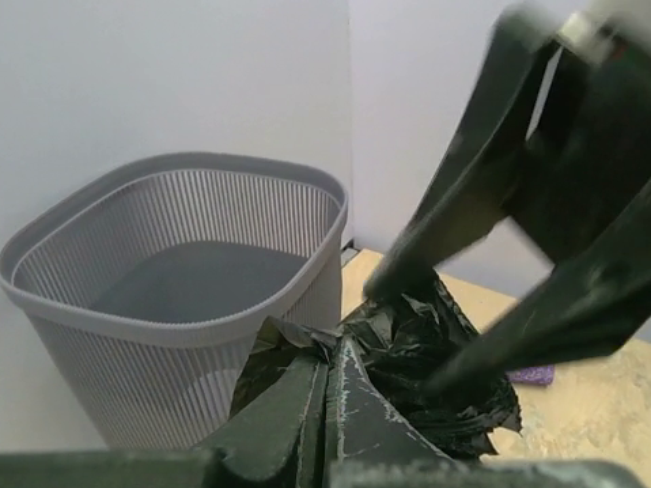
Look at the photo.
**What's the 3D distance the surface at (451,394) to the surface at (639,272) in centimetres?**
7.9 cm

**What's the 3D distance the surface at (341,370) to the surface at (518,284) in centimetres?**
76.0 cm

**What's the 3D distance the surface at (122,155) to the surface at (506,41) in centimetres?**
44.6 cm

**Range to the surface at (639,272) in centimetres?**
14.7 cm

**Estimate the distance between the camera and the surface at (451,394). Answer in centimetres.**
19.1 cm

